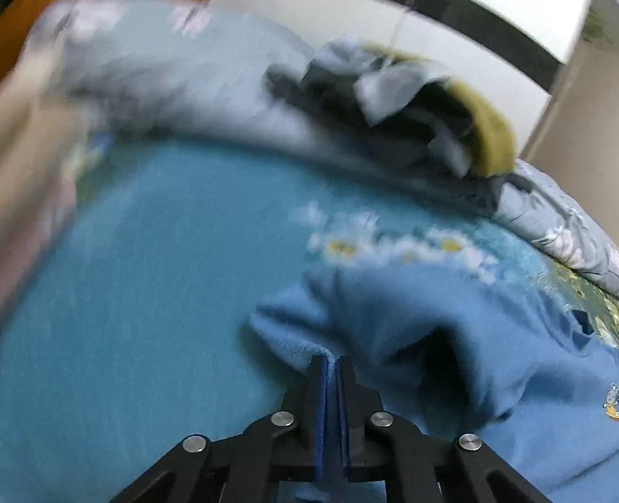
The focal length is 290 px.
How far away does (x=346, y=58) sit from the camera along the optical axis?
1.207 feet

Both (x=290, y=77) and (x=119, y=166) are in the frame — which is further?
(x=290, y=77)

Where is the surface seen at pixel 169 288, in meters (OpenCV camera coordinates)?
(-0.090, 0.021, 0.166)

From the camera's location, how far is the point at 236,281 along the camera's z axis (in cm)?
18.5

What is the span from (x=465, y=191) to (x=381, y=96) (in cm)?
16.7

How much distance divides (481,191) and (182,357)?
1.222 ft

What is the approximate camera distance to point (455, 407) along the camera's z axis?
0.441 ft

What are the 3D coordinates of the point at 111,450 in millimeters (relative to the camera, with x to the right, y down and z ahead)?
(-96, 88, 84)

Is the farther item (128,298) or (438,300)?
(128,298)

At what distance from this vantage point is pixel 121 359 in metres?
0.12

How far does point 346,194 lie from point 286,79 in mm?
189

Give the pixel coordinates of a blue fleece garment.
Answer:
[531, 379]

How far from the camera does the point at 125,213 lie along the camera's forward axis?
20.8cm

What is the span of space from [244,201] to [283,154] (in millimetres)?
112

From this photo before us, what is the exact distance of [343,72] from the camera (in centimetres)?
36.3

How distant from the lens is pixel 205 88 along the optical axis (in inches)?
12.14

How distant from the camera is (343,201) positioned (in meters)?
0.30

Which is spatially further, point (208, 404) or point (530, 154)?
point (530, 154)
